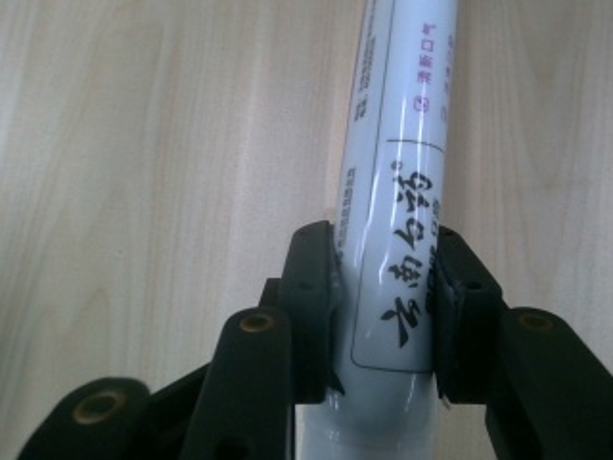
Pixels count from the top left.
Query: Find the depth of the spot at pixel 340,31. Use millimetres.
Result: I'd say 174 mm.
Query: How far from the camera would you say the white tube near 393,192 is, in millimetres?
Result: About 85 mm from the camera.
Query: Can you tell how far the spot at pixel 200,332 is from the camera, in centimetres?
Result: The spot at pixel 200,332 sits about 16.0 cm away.
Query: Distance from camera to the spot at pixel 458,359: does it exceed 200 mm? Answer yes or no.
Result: No.
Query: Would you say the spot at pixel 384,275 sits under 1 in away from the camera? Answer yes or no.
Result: No.
